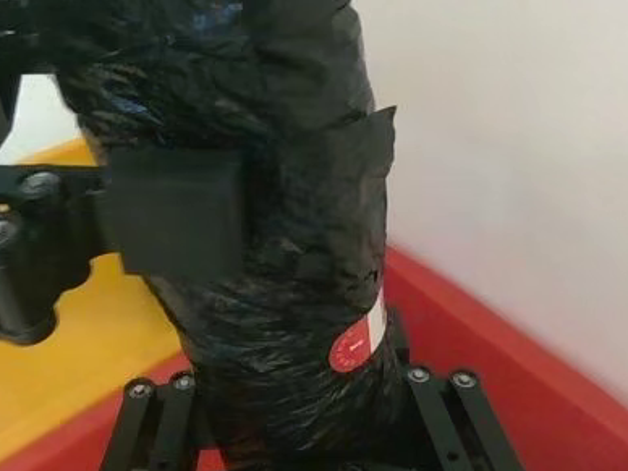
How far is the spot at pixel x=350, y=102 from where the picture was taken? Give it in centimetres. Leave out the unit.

10.0

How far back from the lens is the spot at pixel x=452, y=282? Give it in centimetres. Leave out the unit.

32.1

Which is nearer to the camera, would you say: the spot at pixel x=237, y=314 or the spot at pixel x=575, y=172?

spot at pixel x=237, y=314

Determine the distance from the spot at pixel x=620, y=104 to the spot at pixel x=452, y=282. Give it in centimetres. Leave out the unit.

12.3

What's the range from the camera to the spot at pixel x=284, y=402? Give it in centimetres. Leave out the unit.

12.5

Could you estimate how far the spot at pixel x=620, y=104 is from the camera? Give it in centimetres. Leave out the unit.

22.8

